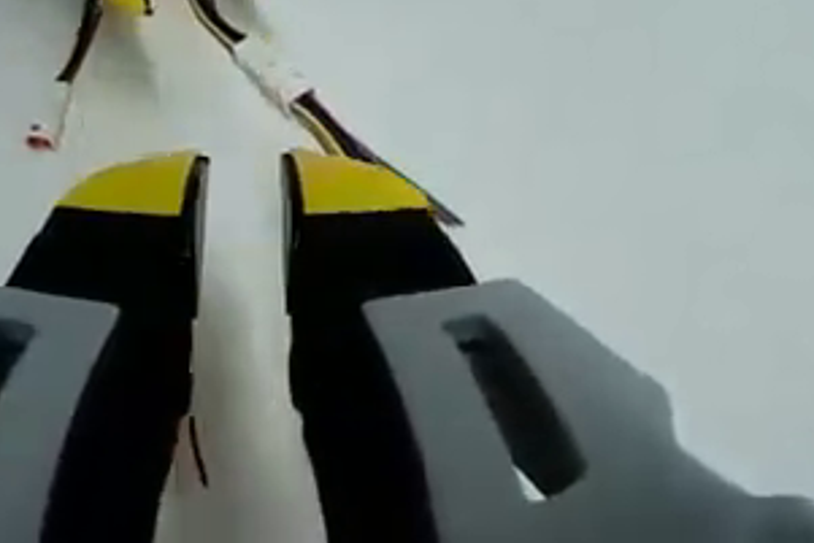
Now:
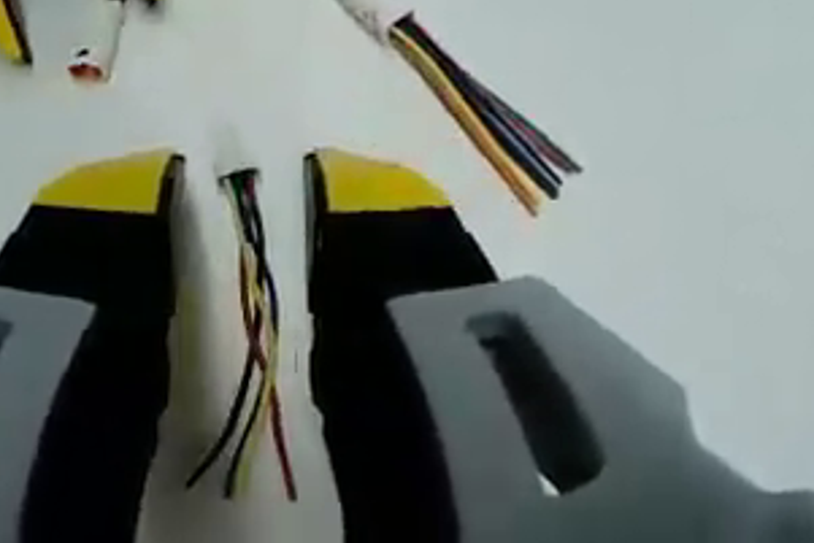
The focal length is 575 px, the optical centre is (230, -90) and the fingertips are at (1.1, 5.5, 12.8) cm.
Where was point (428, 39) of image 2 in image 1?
[325, 113]
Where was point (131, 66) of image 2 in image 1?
[78, 135]
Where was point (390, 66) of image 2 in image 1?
[293, 134]
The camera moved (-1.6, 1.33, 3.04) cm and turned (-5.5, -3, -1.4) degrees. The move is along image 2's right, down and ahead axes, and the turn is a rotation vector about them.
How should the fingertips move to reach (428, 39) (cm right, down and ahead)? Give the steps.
Same point in image 1: (325, 113)
Lens distortion: too large to triangulate
Depth ≈ 14.9 cm
Right of the camera ≈ 5.5 cm
Down from the camera ≈ 3.6 cm
Offset = (right, down, depth) − fingertips = (5.5, 3.6, 14.9) − (1.1, 5.5, 12.8) = (4.4, -1.9, 2.1) cm
Would closing now pinch that exact spot? no
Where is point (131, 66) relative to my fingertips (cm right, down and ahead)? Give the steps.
Same point in image 1: (78, 135)
Lens distortion: too large to triangulate
Depth ≈ 15.9 cm
Right of the camera ≈ -2.8 cm
Down from the camera ≈ 4.5 cm
Offset = (right, down, depth) − fingertips = (-2.8, 4.5, 15.9) − (1.1, 5.5, 12.8) = (-3.9, -1.0, 3.1) cm
Would closing now pinch that exact spot? no
